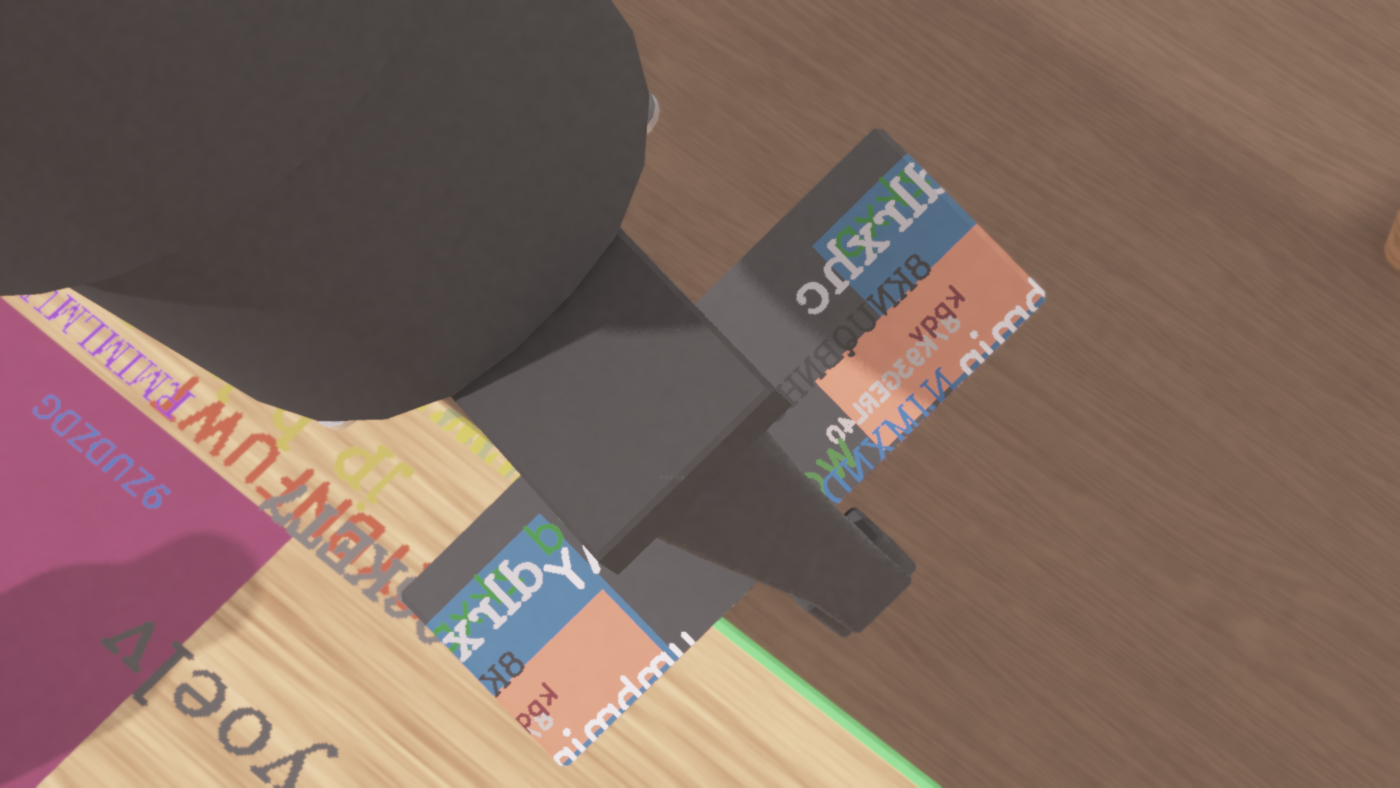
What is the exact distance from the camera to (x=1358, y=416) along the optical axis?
5.052ft

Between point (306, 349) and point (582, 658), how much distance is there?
103 mm

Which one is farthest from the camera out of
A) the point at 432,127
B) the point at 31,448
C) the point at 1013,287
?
the point at 31,448

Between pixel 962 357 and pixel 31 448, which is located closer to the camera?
pixel 962 357

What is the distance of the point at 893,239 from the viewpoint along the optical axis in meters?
0.34

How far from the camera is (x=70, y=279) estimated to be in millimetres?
207

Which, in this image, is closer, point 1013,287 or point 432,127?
point 432,127

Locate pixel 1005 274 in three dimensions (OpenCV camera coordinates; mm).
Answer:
(35, -14, 334)

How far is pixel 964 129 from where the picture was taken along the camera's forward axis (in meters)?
1.63

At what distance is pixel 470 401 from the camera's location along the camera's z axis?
258 millimetres

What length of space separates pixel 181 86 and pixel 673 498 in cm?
7.5

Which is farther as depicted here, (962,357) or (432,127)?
(962,357)

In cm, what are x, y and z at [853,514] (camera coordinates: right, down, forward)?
(1.8, 1.4, 33.7)

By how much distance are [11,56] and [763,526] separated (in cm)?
12.1

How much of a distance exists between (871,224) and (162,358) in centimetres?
46.4

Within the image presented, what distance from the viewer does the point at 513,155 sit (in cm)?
23.6

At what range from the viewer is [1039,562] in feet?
4.91

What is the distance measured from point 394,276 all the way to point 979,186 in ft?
4.56

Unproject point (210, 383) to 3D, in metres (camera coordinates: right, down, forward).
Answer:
(-0.130, -0.003, 0.765)

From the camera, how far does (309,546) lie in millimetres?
742

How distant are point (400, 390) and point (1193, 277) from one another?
53.62 inches

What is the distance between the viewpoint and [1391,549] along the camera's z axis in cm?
150.2

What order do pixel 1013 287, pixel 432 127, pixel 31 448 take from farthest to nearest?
pixel 31 448 → pixel 1013 287 → pixel 432 127
